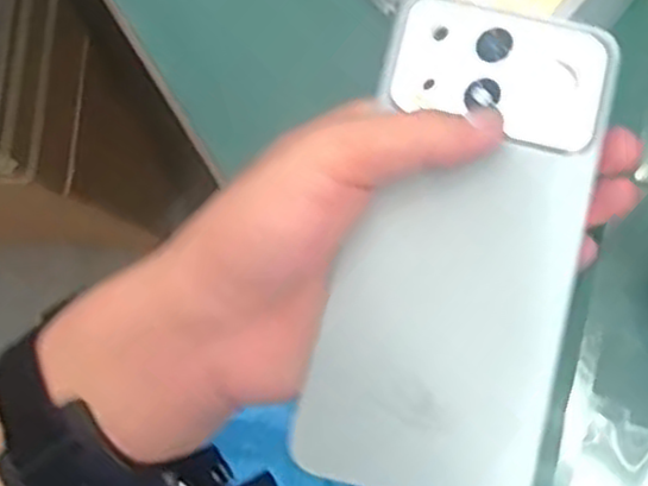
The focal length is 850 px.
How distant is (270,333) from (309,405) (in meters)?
0.026

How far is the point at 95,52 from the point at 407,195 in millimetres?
617

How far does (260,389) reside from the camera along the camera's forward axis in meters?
0.266

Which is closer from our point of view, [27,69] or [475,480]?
[475,480]

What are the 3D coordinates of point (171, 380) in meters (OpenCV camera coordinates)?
(-0.044, 0.041, 0.259)

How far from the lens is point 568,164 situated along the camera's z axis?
0.266 m

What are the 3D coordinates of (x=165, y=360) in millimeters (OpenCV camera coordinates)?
(-46, 34, 258)

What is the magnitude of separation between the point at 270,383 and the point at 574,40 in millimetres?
146

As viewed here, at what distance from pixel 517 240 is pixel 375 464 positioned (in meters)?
0.081

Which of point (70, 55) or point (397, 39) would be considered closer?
point (397, 39)

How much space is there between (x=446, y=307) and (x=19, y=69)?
0.556 metres

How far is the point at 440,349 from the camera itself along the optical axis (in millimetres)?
262

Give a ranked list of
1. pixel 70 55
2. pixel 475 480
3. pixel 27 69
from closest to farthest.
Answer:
1. pixel 475 480
2. pixel 27 69
3. pixel 70 55

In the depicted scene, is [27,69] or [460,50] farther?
[27,69]

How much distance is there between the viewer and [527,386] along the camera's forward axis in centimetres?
26.0

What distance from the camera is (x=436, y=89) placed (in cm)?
27.1

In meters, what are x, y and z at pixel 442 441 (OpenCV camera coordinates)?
(0.036, 0.060, 0.259)

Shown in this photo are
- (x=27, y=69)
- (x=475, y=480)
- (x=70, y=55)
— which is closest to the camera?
(x=475, y=480)

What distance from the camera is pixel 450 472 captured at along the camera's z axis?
258 millimetres

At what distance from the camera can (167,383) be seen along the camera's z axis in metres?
0.260

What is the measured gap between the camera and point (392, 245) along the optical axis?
0.261 meters

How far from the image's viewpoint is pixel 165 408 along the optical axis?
0.861 feet
